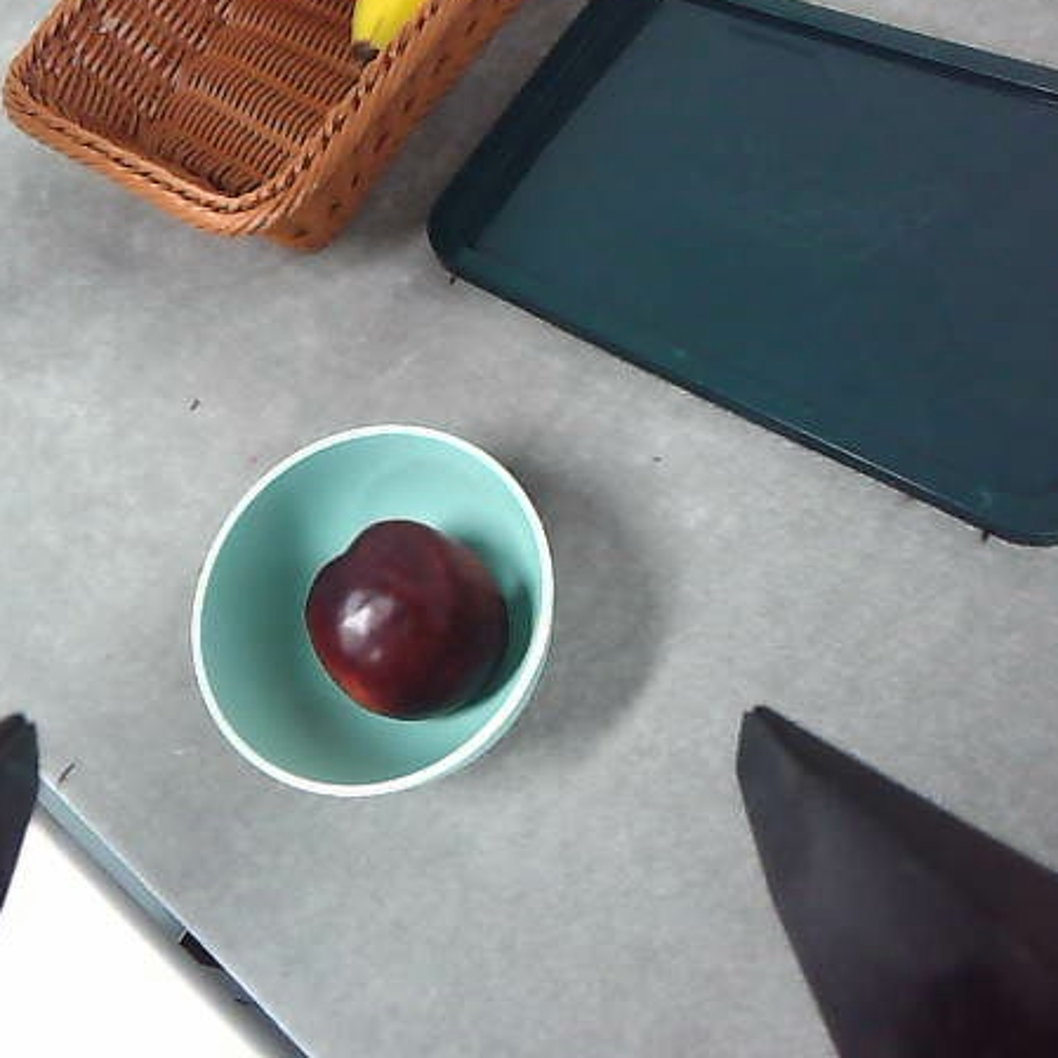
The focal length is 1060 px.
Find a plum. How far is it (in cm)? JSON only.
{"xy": [408, 620], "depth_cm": 32.0}
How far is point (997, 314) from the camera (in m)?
0.35
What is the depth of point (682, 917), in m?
0.32
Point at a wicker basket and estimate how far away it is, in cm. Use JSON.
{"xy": [206, 116], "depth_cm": 51.5}
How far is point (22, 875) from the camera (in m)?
0.40
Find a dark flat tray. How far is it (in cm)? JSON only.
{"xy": [821, 210], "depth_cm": 38.7}
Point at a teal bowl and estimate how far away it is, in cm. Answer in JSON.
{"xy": [246, 665], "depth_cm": 36.7}
